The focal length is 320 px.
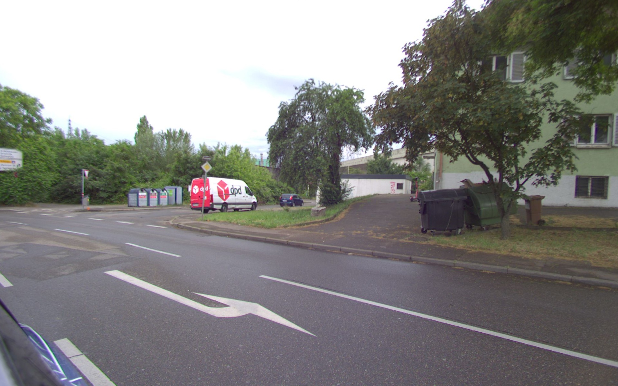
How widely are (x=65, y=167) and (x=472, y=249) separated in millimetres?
46647

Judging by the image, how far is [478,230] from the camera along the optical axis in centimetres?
1029

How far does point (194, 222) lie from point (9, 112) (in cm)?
2869

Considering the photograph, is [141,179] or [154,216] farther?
[141,179]

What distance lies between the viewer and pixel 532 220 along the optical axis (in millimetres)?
10240

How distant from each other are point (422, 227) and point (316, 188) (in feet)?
21.3

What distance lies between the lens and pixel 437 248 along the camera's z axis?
8.57 metres

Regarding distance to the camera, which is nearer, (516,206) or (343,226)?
(516,206)

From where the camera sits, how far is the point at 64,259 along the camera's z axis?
24.6 feet

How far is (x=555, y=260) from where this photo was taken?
692cm

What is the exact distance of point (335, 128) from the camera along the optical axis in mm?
16296

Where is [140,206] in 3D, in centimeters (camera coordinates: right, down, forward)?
(-1495, 126, 2933)

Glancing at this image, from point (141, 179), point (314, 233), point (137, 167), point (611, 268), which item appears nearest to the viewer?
point (611, 268)

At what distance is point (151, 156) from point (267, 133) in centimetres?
2633

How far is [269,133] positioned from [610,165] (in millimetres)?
15738

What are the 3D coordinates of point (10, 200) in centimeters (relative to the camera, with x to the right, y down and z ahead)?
(-2422, 71, 2648)

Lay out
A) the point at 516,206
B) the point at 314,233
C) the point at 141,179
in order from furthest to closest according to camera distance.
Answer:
the point at 141,179, the point at 314,233, the point at 516,206

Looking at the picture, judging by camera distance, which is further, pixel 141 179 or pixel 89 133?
pixel 89 133

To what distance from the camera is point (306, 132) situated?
55.9 ft

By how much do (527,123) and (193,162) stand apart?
1350 inches

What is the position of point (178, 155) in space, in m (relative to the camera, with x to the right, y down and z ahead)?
(-14.79, -4.19, 37.74)

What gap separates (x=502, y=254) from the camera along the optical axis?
304 inches

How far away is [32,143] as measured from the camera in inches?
1151
